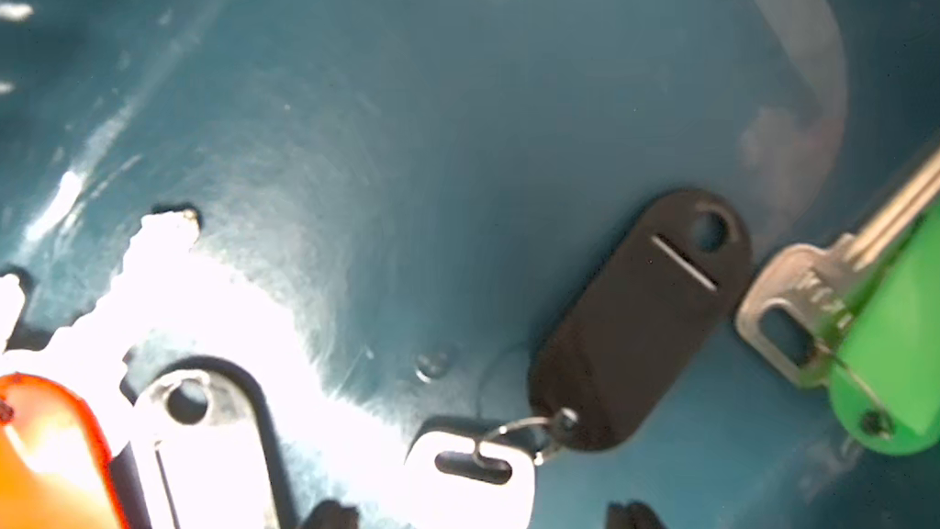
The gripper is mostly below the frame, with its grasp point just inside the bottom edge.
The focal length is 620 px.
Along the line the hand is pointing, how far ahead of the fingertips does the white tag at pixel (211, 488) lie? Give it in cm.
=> 1.2 cm
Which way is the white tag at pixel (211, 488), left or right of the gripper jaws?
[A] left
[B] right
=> A
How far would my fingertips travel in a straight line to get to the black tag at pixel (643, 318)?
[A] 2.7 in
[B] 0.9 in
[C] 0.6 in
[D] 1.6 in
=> D
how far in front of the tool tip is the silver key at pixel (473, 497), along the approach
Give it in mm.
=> 17 mm
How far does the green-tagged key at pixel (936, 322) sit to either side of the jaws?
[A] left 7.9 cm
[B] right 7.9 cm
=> B
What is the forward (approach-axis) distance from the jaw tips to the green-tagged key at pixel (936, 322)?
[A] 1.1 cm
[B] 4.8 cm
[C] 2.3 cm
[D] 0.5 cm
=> C
